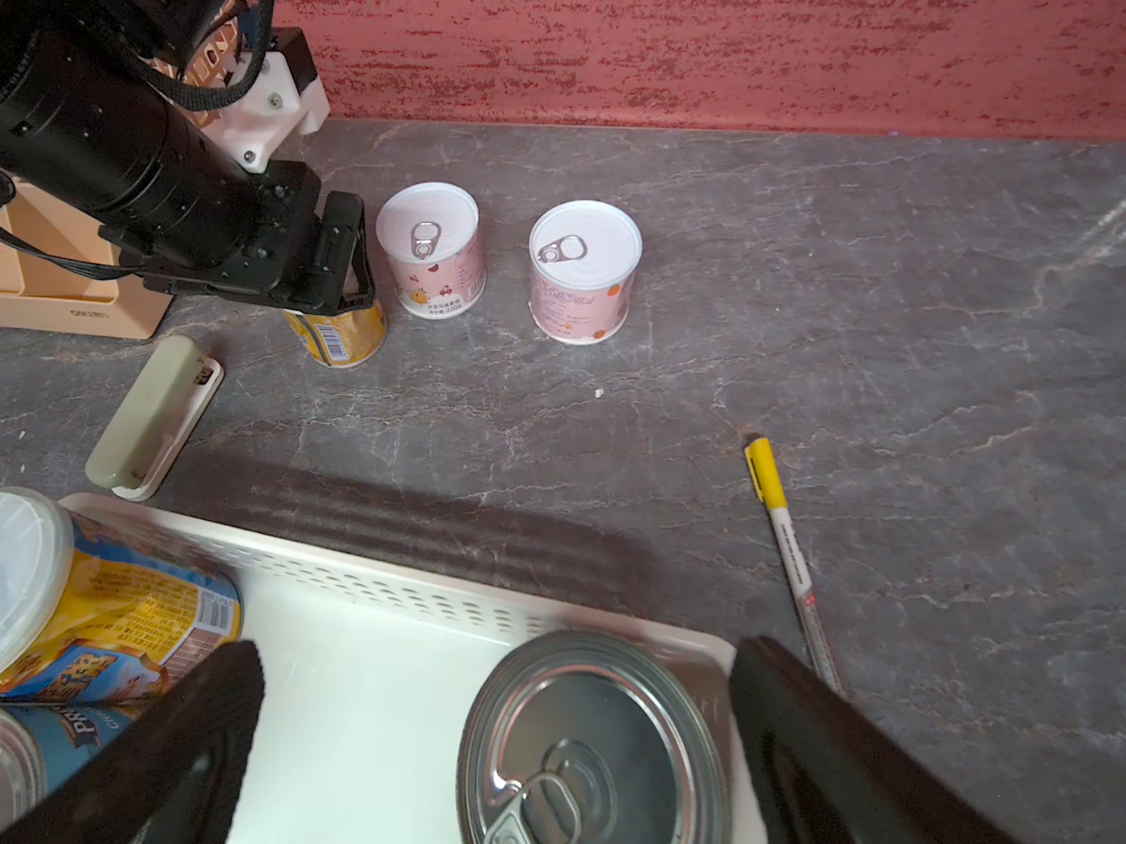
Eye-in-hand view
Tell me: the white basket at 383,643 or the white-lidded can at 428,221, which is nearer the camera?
The white basket
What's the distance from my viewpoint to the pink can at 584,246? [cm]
Approx. 34.6 centimetres
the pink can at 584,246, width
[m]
Approx. 0.066 metres
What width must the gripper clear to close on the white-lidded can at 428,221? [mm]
Approx. 67 millimetres
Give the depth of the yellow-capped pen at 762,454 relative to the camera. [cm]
Approx. 31.6 centimetres
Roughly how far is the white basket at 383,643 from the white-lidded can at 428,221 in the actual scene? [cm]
Approx. 26.1 centimetres
